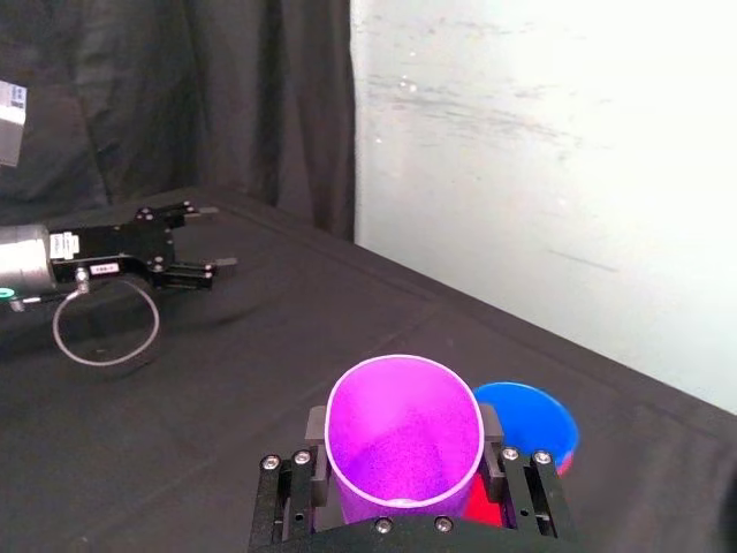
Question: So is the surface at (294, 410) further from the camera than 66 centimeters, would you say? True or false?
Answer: False.

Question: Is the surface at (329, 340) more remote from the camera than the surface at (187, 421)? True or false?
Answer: True.

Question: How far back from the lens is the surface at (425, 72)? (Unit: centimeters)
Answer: 81.6 centimeters.

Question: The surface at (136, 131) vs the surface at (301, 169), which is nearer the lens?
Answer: The surface at (136, 131).

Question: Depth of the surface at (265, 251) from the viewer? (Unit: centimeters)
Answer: 64.6 centimeters.

